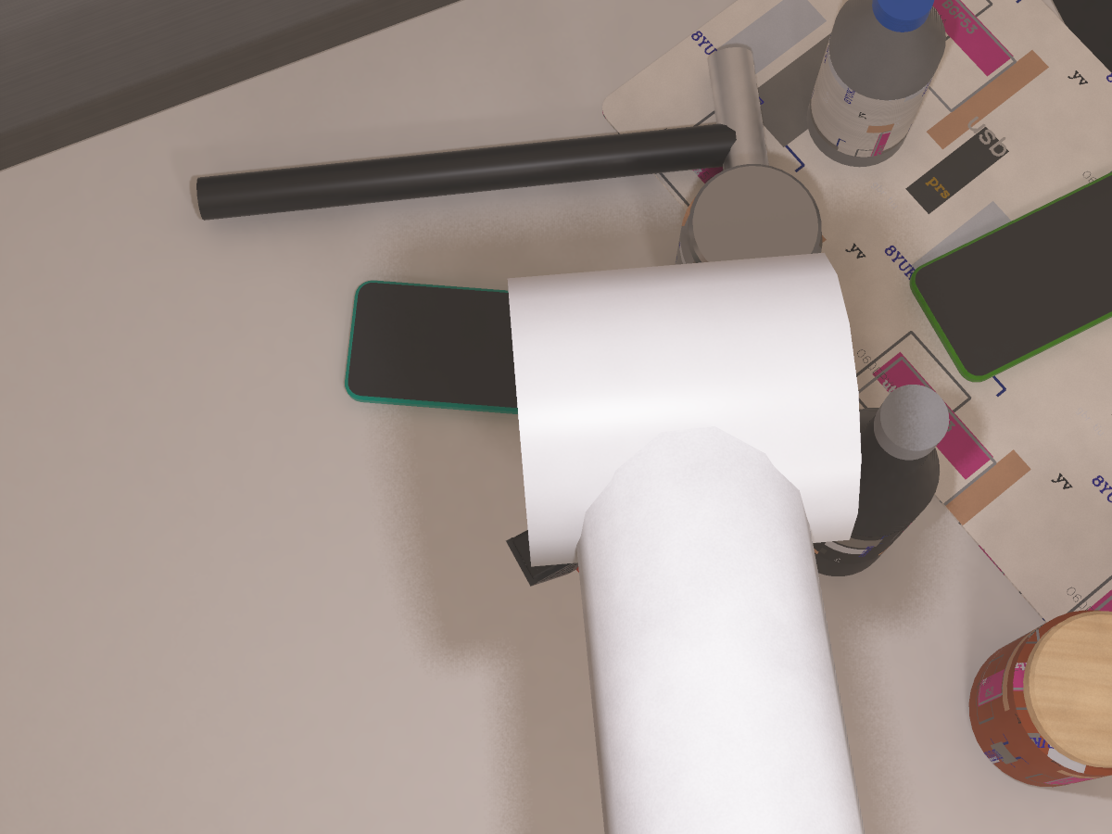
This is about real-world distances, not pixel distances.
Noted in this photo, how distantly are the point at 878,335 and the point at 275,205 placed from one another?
35.6 cm

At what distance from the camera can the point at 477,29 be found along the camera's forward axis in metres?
1.07

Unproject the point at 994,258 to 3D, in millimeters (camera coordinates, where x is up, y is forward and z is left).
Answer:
(92, 1024, -254)

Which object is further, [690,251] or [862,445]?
[690,251]

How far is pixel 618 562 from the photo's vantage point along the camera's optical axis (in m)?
0.53

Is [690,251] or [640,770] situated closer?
[640,770]

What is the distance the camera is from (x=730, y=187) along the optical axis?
0.91m

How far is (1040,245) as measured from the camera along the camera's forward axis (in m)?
1.03

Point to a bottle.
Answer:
[874, 78]

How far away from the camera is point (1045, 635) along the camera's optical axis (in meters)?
0.86

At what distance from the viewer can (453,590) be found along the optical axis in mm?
986

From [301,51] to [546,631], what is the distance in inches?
22.94

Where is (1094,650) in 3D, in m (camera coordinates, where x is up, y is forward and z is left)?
(-0.112, 0.850, -0.258)

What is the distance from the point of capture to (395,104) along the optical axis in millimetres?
1062

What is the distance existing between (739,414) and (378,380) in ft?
1.60

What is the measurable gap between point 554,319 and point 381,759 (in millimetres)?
468

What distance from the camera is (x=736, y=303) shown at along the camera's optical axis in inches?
22.02

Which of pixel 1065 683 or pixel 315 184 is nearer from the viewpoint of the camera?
pixel 1065 683
